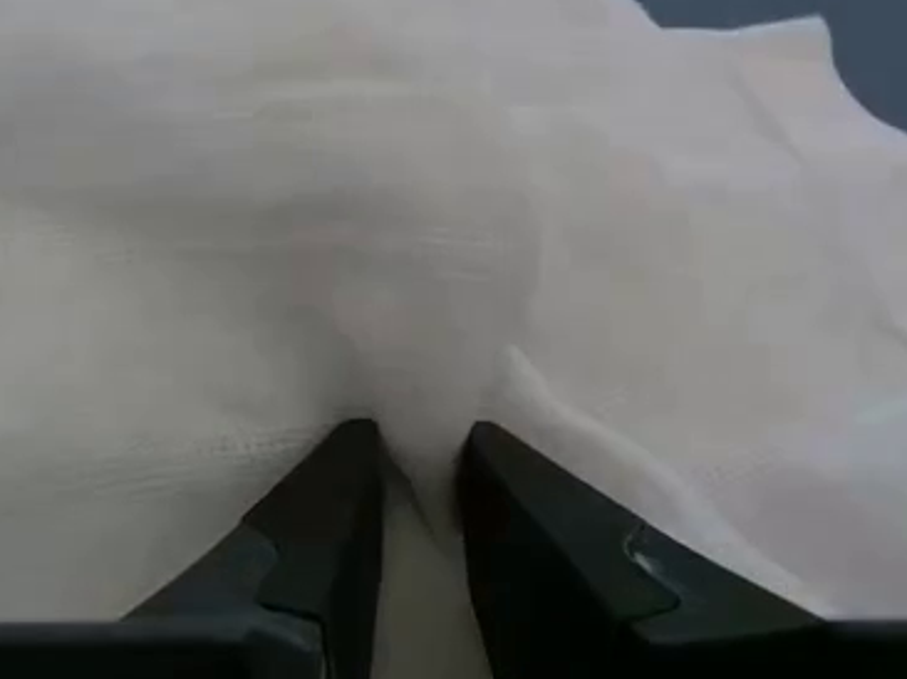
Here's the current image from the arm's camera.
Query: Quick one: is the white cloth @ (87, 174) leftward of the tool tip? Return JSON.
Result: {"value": true}
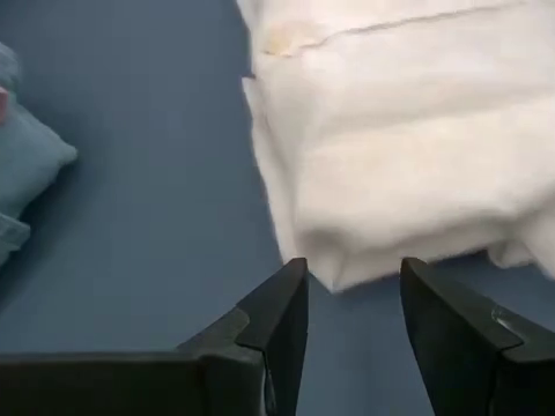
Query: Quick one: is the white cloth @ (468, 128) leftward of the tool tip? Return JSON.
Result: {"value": false}
